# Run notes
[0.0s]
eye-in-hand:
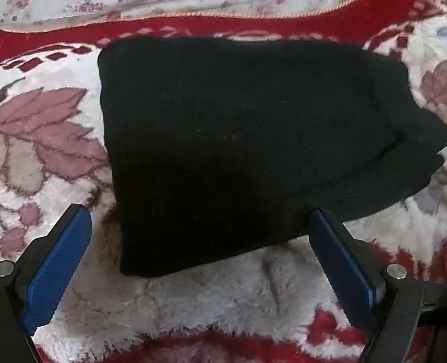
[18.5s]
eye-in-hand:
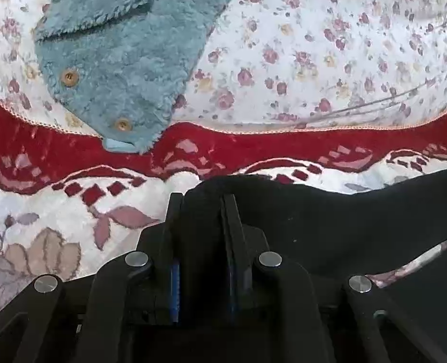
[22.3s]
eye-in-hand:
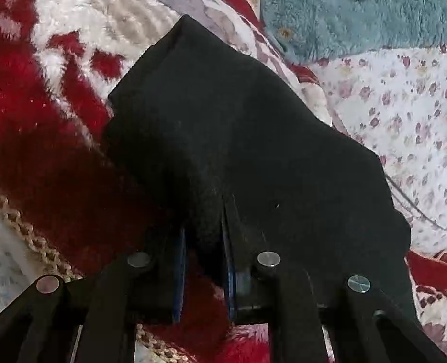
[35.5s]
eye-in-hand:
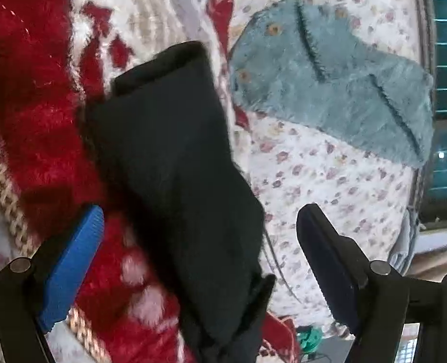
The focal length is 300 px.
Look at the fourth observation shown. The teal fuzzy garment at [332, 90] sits 621 mm from the camera.
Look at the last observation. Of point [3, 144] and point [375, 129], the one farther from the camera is point [375, 129].
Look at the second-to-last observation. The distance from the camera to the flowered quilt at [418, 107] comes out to 574 mm.
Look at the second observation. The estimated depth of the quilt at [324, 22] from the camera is 472 mm.
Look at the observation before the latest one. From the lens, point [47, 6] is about 128 mm away.
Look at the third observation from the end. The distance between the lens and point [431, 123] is 581 mm.
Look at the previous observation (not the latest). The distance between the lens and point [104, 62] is 143 mm.
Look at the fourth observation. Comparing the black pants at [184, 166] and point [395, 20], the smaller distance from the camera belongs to the black pants at [184, 166].
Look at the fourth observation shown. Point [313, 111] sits 620 mm from the camera.
